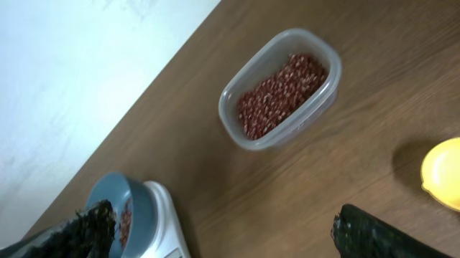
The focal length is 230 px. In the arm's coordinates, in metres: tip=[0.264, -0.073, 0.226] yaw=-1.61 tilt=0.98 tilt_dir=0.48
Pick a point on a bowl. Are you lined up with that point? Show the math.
Bowl: at (295, 41)
Going straight down, the gripper lands at: (347, 218)
Error right in the image ≈ -0.017 m
Error up in the image ≈ 0.220 m
Image right, in the arm's axes = (cos(yaw), sin(yaw)) = (cos(-1.61), sin(-1.61)) = (-0.039, -0.999)
Image up, in the arm's axes = (-sin(yaw), cos(yaw)) = (0.999, -0.039)
Move = error right × image right + error up × image up = -0.017 × (-0.039, -0.999) + 0.220 × (0.999, -0.039) = (0.220, 0.008) m
New position = tip + move = (0.264, -0.073) + (0.220, 0.008) = (0.484, -0.065) m
Length of the move = √(0.220² + 0.008²) = 0.220 m
Lined up (within 0.02 m)? 0.220 ≥ 0.02, so no
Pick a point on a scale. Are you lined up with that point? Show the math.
Scale: at (168, 246)
Going straight down, the gripper lands at: (347, 218)
Error right in the image ≈ -0.284 m
Error up in the image ≈ -0.047 m
Image right, in the arm's axes = (cos(yaw), sin(yaw)) = (cos(-1.61), sin(-1.61)) = (-0.039, -0.999)
Image up, in the arm's axes = (-sin(yaw), cos(yaw)) = (0.999, -0.039)
Move = error right × image right + error up × image up = -0.284 × (-0.039, -0.999) + (-0.047) × (0.999, -0.039) = (-0.036, 0.286) m
New position = tip + move = (0.264, -0.073) + (-0.036, 0.286) = (0.228, 0.213) m
Length of the move = √((-0.036)² + 0.286²) = 0.288 m
Lined up (within 0.02 m)? 0.288 ≥ 0.02, so no
